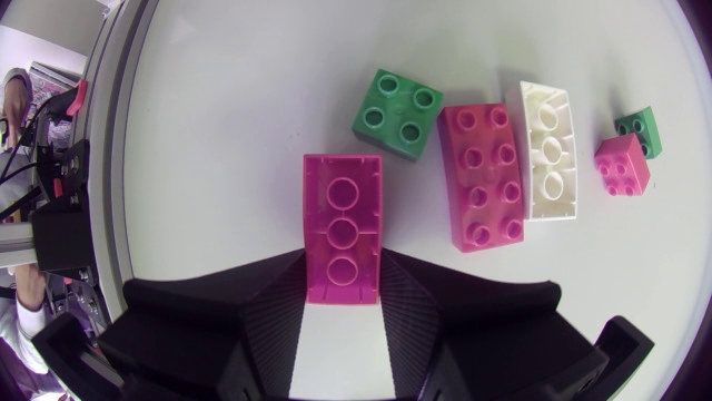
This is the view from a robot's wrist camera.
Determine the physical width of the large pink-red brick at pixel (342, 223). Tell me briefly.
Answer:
Looks like 3 cm.
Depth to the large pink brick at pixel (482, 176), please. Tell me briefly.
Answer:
About 9 cm from the camera.
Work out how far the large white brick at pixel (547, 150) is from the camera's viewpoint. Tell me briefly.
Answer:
Roughly 9 cm.
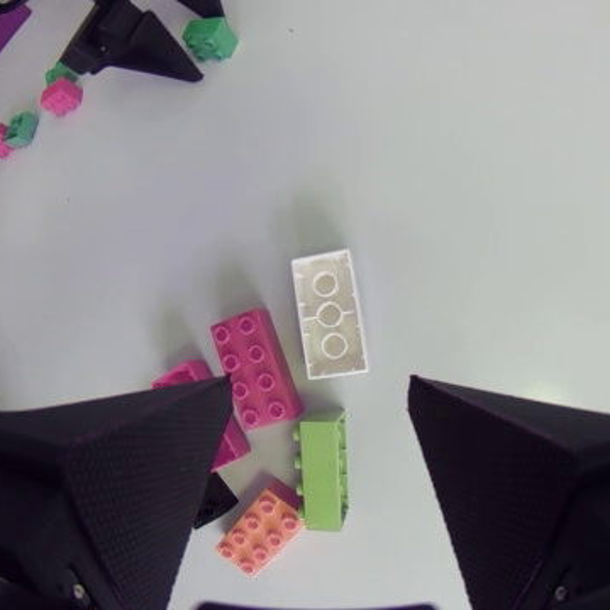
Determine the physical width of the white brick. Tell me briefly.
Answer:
Looks like 3 cm.
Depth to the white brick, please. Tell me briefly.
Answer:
About 20 cm from the camera.
